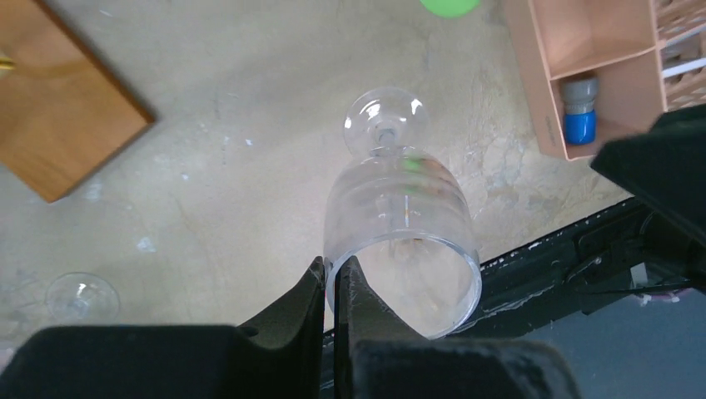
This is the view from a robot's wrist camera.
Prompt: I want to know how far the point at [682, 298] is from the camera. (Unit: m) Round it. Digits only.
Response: 0.47

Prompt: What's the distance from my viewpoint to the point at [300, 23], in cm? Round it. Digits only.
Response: 32

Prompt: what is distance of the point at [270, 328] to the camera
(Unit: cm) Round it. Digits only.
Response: 8

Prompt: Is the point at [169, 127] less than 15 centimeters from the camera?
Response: No

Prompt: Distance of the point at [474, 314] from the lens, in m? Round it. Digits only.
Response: 0.43

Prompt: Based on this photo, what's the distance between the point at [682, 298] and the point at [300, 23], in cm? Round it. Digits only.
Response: 58

